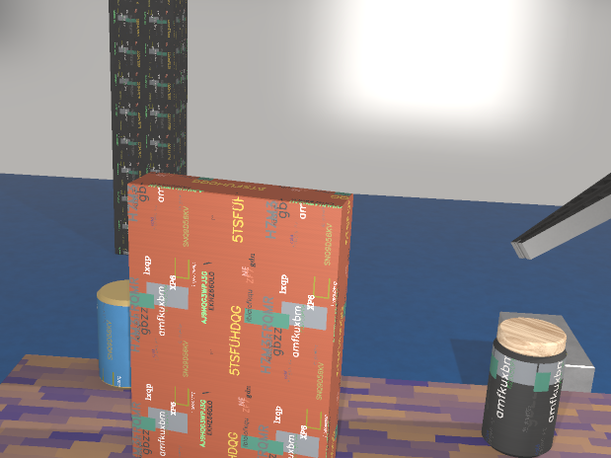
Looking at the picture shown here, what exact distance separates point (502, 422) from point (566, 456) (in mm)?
81

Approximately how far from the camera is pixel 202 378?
77.1cm

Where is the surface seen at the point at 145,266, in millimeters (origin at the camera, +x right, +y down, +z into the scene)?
(-146, 34, 753)

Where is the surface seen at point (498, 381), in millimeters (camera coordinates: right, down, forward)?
(196, 155, 839)

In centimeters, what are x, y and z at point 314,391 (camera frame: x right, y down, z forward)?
(0.8, 14.7, 74.5)

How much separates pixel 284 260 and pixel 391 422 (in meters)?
0.29

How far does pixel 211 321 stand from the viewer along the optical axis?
2.466 feet

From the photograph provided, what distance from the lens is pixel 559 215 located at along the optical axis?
0.34 meters

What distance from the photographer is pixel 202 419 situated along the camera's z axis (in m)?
0.78

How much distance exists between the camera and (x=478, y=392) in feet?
3.23

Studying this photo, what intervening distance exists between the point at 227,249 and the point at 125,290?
26.1 cm

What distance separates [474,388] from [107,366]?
0.43 meters

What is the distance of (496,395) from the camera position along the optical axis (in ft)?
2.77

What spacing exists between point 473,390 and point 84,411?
1.481ft

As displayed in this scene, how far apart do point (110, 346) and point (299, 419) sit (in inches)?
11.04

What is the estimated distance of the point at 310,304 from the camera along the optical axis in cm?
72.2

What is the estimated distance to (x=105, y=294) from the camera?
92.9 cm

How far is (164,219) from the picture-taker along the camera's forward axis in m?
0.73
